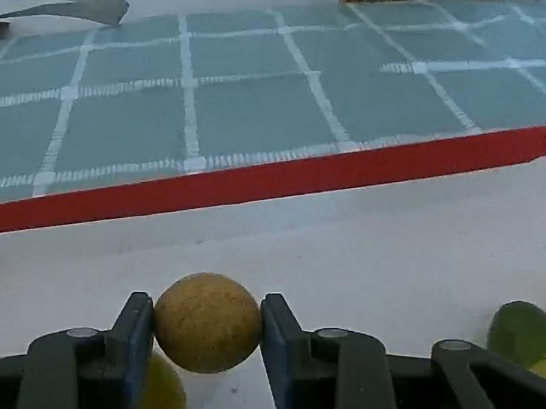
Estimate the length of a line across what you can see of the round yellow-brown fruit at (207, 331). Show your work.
Actual size ≈ 2.6 cm
Endpoints: (207, 273), (207, 372)
Apparent size = 372 − 273 = 99 px
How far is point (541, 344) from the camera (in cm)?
15.6
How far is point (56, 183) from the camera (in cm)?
31.7
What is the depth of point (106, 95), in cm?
40.5
